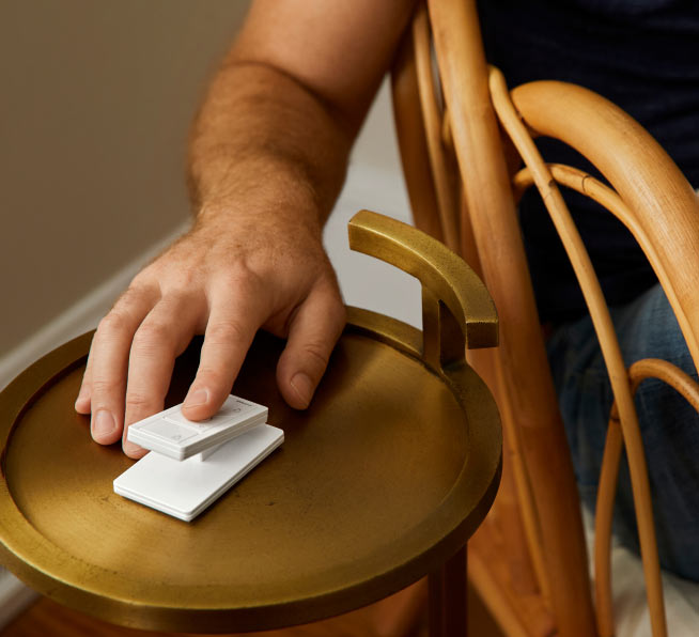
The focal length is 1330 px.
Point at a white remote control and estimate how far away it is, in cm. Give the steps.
Pixel: (197, 456)
Endpoints: (115, 491), (274, 426)
Size in the image = √((274 - 115)² + (491 - 426)²) = 172 px
Actual size ≈ 7.3 cm
Depth = focal length · actual size / size in the image = 1330 · 7.3 / 172 = 56.4 cm
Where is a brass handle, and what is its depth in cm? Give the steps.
Pixel: (440, 286)
Endpoints: (368, 211), (483, 346)
Size in the image = √((483 - 368)² + (346 - 211)²) = 177 px
Actual size ≈ 8.4 cm
Depth = focal length · actual size / size in the image = 1330 · 8.4 / 177 = 63.1 cm
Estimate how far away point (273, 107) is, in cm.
83.1
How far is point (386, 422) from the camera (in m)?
0.618
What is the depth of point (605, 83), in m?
0.828
